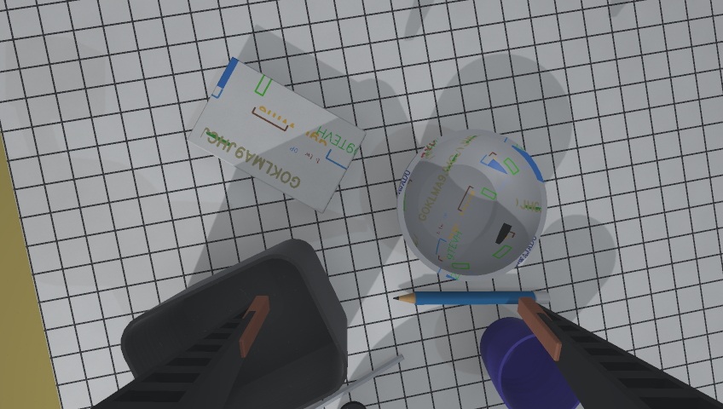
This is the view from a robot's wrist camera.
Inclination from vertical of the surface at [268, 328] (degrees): 90
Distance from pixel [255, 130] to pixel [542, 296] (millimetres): 228
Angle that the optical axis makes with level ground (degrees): 87
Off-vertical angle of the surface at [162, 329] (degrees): 0
